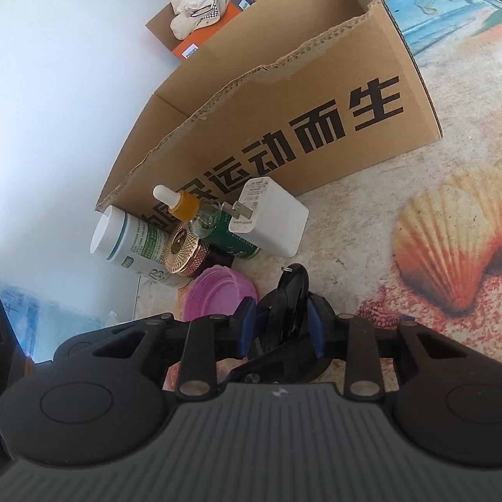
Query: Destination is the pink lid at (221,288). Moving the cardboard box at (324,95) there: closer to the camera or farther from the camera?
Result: Farther
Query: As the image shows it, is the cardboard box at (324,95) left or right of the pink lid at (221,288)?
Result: Right
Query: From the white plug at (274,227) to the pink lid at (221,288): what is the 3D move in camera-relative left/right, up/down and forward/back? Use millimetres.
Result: Left: 48 mm; down: 52 mm; forward: 48 mm
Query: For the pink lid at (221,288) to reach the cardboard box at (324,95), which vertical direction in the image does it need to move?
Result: Up
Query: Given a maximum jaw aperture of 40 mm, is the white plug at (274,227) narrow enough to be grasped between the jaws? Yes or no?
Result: No
